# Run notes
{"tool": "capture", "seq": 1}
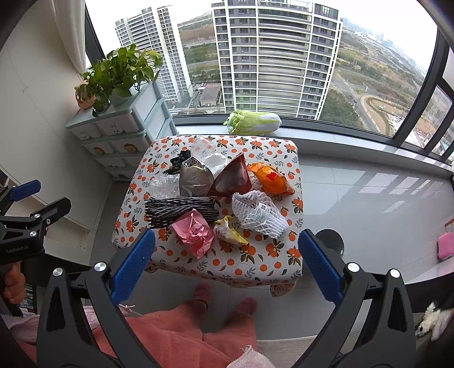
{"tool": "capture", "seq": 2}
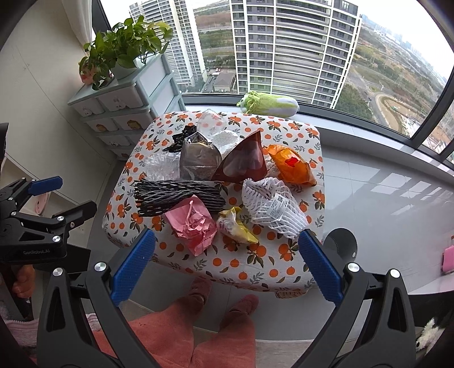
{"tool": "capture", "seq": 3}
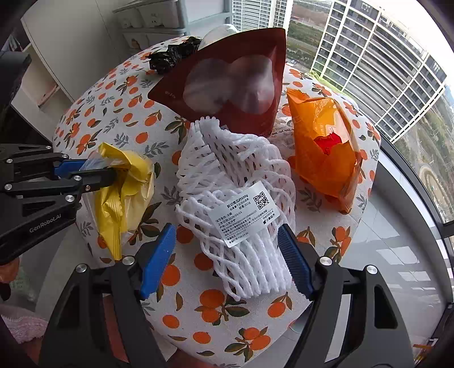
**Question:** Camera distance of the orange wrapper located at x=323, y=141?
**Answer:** 0.184 meters

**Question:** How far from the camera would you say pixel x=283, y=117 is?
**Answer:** 0.245 meters

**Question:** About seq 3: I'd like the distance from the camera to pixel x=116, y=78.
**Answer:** 0.303 meters

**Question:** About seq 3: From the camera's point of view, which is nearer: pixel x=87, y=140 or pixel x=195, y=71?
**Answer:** pixel x=195, y=71

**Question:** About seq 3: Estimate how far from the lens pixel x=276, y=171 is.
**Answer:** 0.159 meters

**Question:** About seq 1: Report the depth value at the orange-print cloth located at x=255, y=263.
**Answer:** 0.452 meters

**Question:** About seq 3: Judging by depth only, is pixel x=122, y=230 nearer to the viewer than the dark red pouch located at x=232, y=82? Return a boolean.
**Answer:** true

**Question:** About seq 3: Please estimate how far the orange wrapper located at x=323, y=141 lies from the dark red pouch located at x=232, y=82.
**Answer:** 0.125 meters

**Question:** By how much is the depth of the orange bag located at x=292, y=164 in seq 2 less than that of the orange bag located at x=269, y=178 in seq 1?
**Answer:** 0.112 meters

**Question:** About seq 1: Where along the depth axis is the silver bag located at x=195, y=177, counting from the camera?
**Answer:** 0.532 meters

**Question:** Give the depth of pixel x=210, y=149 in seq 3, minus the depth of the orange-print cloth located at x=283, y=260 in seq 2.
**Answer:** -0.215 meters

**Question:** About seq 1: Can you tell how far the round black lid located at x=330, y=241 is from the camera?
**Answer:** 0.857 meters

